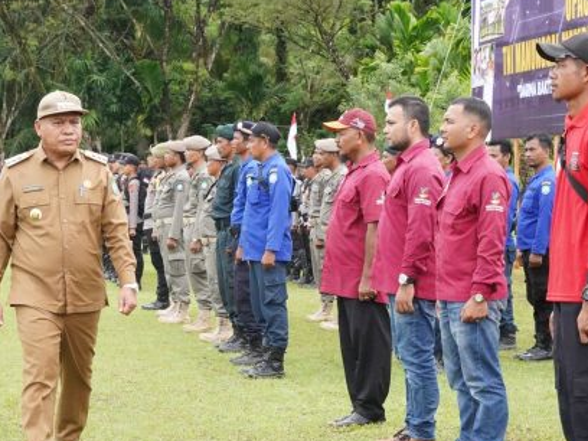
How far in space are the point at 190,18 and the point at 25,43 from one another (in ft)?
17.5

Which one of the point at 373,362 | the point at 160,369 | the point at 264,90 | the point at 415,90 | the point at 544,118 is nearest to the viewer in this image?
the point at 373,362

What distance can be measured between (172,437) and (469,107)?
119 inches

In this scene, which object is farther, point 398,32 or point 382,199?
point 398,32

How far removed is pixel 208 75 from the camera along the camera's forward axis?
36.5 m

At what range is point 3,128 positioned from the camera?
4114cm

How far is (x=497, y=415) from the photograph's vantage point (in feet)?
21.3

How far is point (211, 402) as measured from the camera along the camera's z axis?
931 centimetres

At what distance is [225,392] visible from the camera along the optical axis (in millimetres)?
9784

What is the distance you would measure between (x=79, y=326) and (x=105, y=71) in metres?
32.3

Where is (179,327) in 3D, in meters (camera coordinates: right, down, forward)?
(-1.30, 1.22, 14.04)

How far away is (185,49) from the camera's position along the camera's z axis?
125 ft

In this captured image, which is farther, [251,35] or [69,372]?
[251,35]

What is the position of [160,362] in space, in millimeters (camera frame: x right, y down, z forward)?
(-1229, 1310, 11401)

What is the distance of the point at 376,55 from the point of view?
30.1 m

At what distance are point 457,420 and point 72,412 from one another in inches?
108

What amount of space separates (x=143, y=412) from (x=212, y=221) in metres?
4.53

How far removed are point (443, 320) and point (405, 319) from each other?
2.11ft

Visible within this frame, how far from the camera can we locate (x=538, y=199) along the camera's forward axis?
11.3m

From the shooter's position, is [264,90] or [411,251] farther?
[264,90]

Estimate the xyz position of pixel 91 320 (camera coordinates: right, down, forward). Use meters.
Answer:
(-1.13, 0.56, 6.90)

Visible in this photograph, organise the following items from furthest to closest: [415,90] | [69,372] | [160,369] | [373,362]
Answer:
1. [415,90]
2. [160,369]
3. [373,362]
4. [69,372]

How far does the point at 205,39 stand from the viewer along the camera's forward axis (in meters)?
37.0
